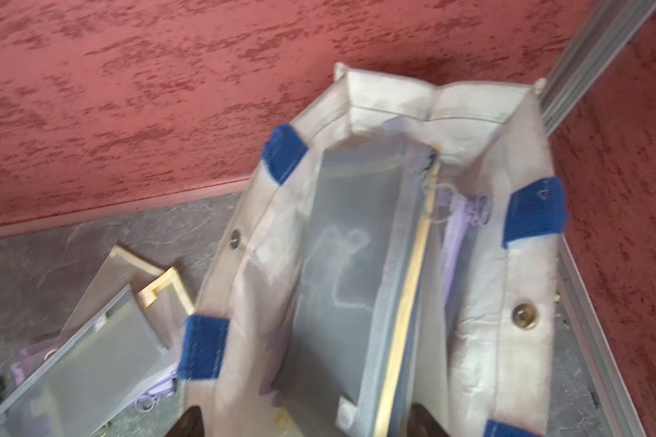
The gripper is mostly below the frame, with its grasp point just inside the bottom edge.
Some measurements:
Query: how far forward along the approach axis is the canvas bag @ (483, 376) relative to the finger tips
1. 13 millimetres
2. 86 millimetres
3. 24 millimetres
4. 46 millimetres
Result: 2
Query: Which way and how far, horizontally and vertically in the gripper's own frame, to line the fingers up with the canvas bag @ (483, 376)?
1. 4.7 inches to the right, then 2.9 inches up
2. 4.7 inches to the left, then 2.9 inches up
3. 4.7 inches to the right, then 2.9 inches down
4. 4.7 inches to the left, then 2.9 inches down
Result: 3
